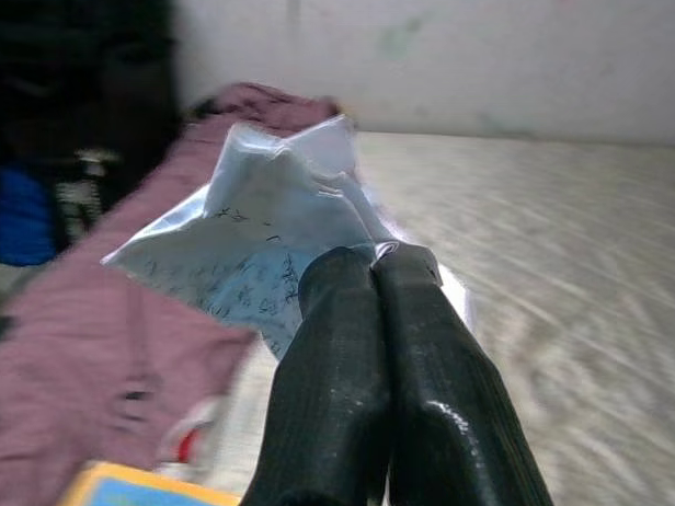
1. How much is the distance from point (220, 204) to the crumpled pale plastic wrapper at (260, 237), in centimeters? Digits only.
1.3
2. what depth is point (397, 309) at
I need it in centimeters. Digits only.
7.1
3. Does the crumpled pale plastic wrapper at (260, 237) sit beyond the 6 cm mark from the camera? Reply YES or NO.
YES
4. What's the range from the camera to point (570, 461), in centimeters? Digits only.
47.5
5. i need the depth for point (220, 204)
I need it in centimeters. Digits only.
9.3
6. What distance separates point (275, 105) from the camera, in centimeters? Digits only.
128.5
